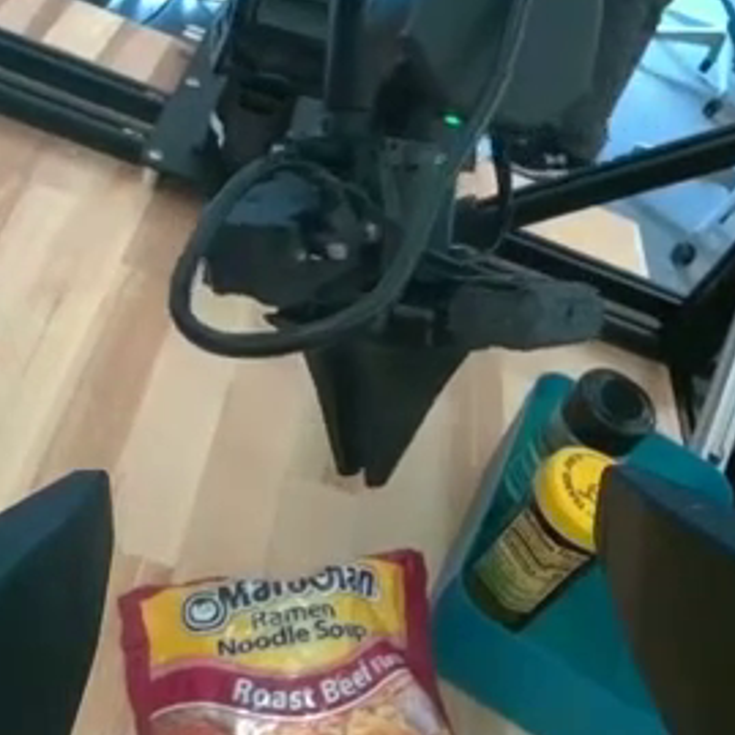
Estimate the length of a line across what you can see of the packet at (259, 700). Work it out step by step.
Physical size ≈ 13.6 cm
Opposite edges: (136, 723), (434, 668)
Size in pixels = √((434 − 136)² + (723 − 668)²) = 303 px
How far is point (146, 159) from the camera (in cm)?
60.2
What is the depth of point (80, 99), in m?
0.637
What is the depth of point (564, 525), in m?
0.387
